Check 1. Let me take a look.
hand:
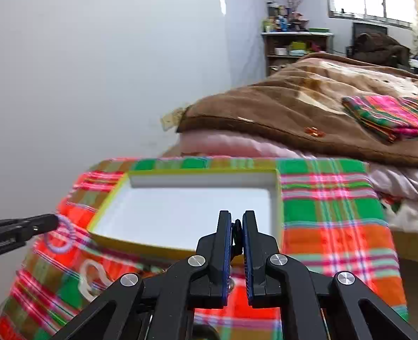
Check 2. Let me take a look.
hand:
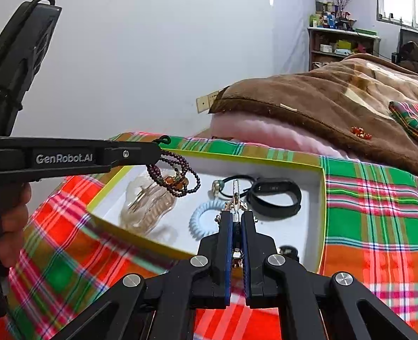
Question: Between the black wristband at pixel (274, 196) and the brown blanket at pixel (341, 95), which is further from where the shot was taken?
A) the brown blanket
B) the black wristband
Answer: A)

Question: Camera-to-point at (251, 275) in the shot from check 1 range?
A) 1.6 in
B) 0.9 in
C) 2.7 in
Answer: C)

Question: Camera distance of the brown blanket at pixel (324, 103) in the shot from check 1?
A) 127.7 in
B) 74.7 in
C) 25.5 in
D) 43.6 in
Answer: C)

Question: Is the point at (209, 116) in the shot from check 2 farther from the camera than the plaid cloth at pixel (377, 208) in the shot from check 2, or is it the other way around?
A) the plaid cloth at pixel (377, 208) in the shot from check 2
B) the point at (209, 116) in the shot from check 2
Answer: B)

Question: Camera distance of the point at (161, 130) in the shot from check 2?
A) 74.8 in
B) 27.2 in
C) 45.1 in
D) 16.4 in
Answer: C)

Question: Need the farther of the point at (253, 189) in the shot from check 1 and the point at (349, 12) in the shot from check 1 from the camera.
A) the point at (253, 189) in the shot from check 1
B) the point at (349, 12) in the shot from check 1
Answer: B)

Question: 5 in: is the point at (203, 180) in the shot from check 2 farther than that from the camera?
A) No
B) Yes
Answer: B)

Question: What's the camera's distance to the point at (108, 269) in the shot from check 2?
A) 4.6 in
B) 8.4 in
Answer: B)

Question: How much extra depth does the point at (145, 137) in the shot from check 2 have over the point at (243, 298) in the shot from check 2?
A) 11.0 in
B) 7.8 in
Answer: A)

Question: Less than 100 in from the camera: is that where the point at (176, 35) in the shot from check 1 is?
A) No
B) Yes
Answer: B)

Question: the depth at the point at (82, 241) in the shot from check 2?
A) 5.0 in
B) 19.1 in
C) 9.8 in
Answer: C)

